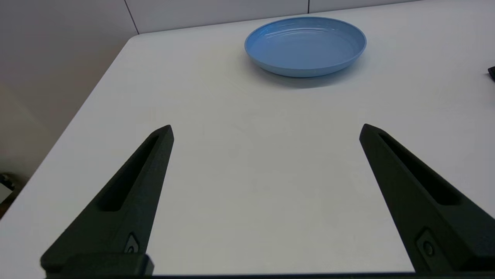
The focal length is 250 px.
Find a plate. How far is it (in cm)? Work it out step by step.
Pixel: (305, 45)
Opposite edges: (244, 47), (365, 47)
Size in the image = 365 - 244 = 121 px
Real size ≈ 19.7 cm
Depth = focal length · real size / size in the image = 250 · 19.7 / 121 = 40.7 cm
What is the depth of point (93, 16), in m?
0.553
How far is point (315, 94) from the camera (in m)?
0.356
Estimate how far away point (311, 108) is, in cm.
33.6
